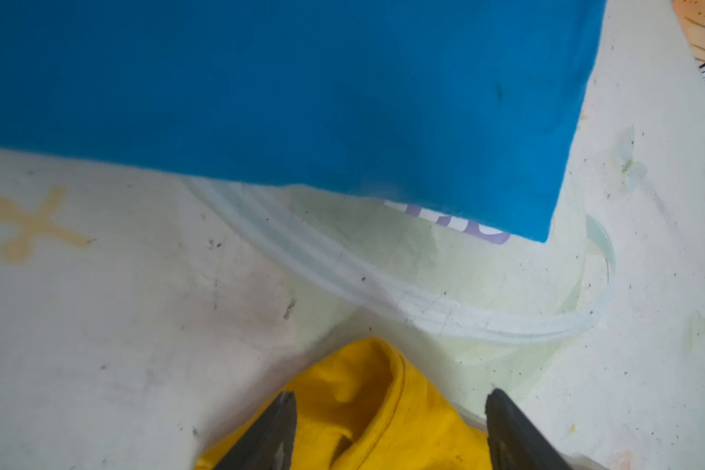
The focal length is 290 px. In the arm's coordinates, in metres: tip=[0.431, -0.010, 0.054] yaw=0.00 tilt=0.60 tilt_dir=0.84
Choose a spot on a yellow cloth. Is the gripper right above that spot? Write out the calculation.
Yellow cloth: at (387, 451)
Going straight down, the gripper lands at: (364, 376)
Gap right in the picture ≈ 0.005 m
Gap up in the picture ≈ -0.023 m
Picture right, in the arm's axes = (cos(yaw), sin(yaw)) = (cos(0.00), sin(0.00)) = (1.000, 0.000)
Picture up, in the arm's axes = (-sin(yaw), cos(yaw)) = (0.000, 1.000)
Move = gap right · picture right + gap up · picture up = 0.005 · (1.000, 0.000) + (-0.023) · (0.000, 1.000) = (0.005, -0.023) m
New position = tip + move = (0.431, -0.010) + (0.005, -0.023) = (0.436, -0.033) m
Length of the move = √(0.005² + (-0.023)²) = 0.024 m
Lined up (within 0.02 m)? 0.024 ≥ 0.02, so no
